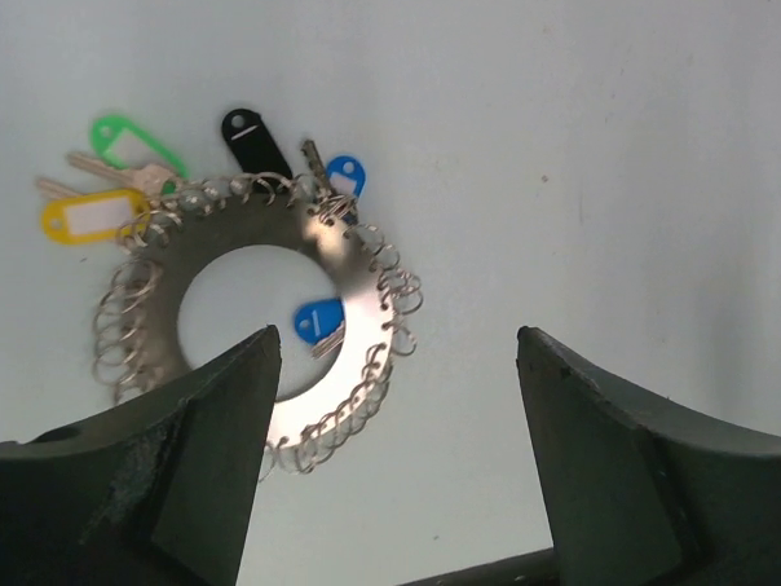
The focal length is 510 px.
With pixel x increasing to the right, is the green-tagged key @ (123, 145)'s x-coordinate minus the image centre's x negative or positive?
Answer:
negative
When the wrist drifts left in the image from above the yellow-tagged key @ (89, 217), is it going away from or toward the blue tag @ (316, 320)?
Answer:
away from
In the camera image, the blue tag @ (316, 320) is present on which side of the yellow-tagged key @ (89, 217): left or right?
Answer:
right
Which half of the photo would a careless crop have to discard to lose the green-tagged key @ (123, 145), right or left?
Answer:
left
